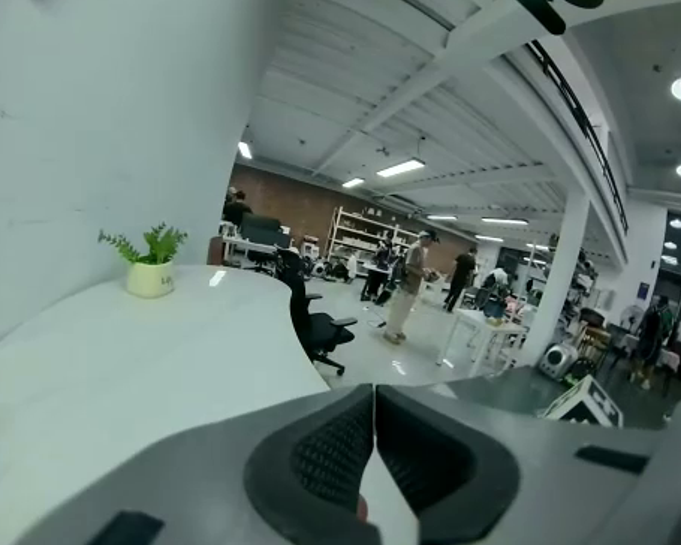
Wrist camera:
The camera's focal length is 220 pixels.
The distance between the camera and the spot at pixel (274, 107) comes out to 2.88 metres.
Given the spot at pixel (409, 207) and the spot at pixel (439, 120), the farther one from the lens is the spot at pixel (409, 207).
Straight-line distance, the spot at pixel (274, 107) to the spot at pixel (307, 237): 2.71 metres.
A string stretched from the spot at pixel (304, 223) to the spot at pixel (440, 373) would measure 3.99 metres.
In camera coordinates, the spot at pixel (413, 111) has a depth of 2.21 metres.
The spot at pixel (440, 373) has a depth from the camera of 2.34 metres.
The depth of the spot at pixel (307, 237) is 5.04 metres.
From where the picture was taken, the spot at pixel (304, 223) is about 4.98 metres away.
